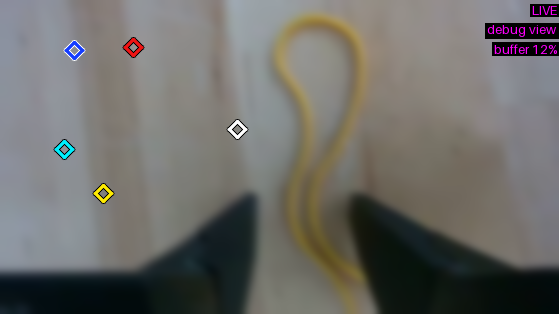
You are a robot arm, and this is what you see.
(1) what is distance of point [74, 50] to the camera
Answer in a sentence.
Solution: The z-distance from the camera to point [74, 50] is 129 millimeters.
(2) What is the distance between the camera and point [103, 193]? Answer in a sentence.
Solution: Along the camera's viewing axis, point [103, 193] is 126 millimeters out.
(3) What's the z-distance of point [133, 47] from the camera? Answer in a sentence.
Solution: From the lens, point [133, 47] is about 124 millimeters away.
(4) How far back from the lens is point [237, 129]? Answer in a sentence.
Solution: The distance between the lens and point [237, 129] is 115 millimeters.
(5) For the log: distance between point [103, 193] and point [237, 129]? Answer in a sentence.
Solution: distance from point [103, 193] to point [237, 129] is roughly 64 millimeters
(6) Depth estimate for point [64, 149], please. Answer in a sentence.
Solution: The z-distance from the camera to point [64, 149] is 130 millimeters.
